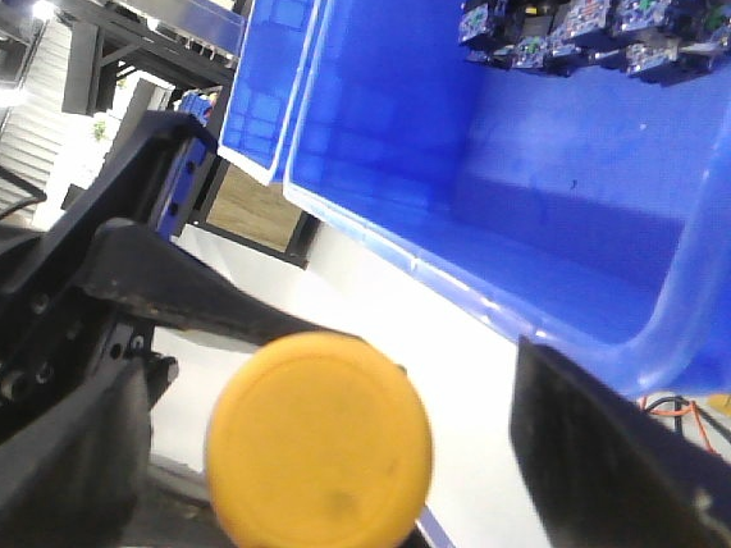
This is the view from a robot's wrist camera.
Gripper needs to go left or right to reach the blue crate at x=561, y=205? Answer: right
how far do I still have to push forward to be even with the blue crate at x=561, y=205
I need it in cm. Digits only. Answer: 33.0
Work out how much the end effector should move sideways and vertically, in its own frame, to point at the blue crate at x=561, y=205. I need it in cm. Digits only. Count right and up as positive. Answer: (16.8, -7.3)
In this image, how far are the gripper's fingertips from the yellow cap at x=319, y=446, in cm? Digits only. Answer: 1.2
